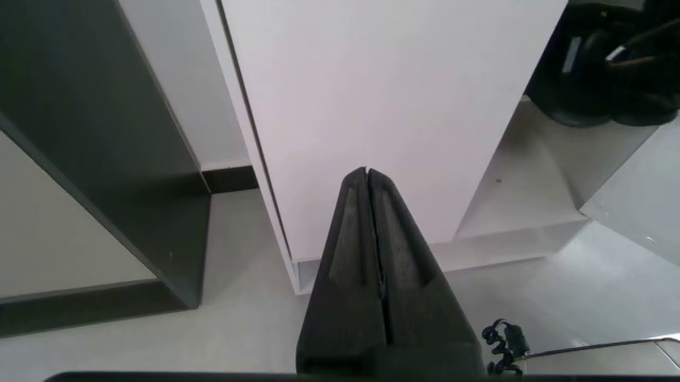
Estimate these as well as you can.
I need to know which of point (590,168) and point (248,69) is farther from the camera.
Point (590,168)
I need to know which of point (241,254) and point (615,205) is farther from the camera.
Point (241,254)
I need to know which of point (317,81) and point (490,282) is farther from the camera.
Point (490,282)
